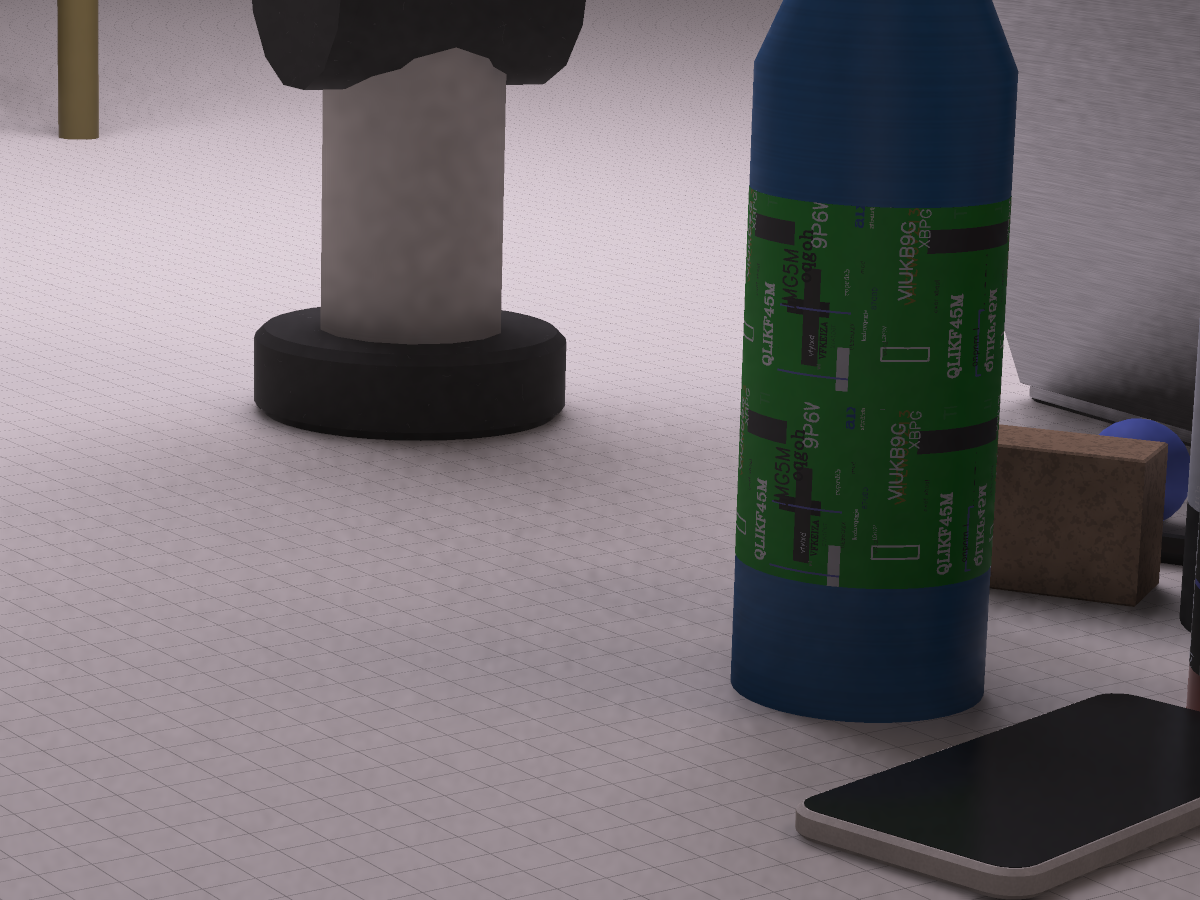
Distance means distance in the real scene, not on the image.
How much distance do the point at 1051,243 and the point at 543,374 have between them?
218 millimetres

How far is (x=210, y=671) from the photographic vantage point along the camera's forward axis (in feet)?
3.14

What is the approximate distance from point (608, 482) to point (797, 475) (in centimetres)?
30.7

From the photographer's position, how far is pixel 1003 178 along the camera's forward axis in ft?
2.98

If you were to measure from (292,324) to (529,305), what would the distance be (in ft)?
0.93

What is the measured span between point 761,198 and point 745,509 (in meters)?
0.09

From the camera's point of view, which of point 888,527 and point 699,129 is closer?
point 888,527

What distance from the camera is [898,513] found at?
91.0cm

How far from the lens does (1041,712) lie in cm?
93.8

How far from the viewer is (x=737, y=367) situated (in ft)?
4.77

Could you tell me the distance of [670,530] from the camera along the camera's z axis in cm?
114.5

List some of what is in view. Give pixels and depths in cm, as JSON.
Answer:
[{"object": "box", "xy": [1078, 515], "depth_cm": 106.0}]

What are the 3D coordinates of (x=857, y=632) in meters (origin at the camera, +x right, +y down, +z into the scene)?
(0.074, 0.052, 0.918)

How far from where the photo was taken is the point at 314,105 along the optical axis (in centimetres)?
245.5

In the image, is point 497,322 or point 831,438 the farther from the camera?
point 497,322

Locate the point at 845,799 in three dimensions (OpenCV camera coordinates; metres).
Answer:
(0.064, 0.091, 0.829)

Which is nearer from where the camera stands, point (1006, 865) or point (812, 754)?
point (1006, 865)

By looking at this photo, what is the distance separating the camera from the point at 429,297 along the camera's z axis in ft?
4.24
